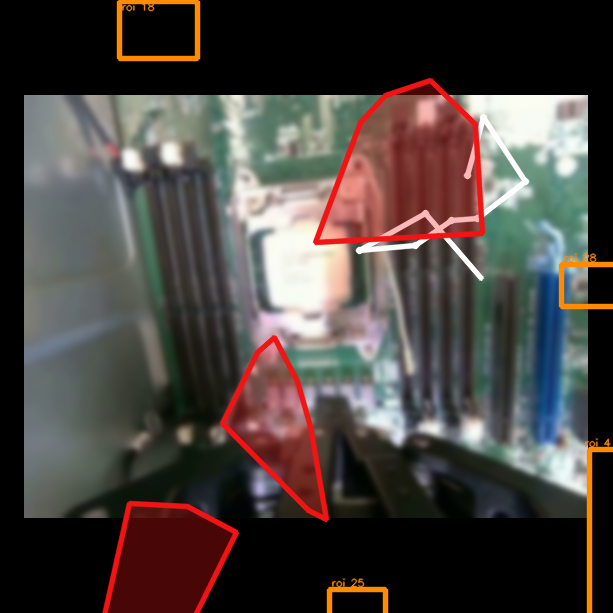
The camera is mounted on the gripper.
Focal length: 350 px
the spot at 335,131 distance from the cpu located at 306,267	66 mm
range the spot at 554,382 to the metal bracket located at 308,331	125 mm
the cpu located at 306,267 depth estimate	174 mm
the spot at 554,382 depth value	170 mm
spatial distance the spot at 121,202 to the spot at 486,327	200 mm
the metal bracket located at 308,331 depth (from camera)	183 mm
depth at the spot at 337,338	186 mm
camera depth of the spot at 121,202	179 mm
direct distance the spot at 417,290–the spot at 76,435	169 mm
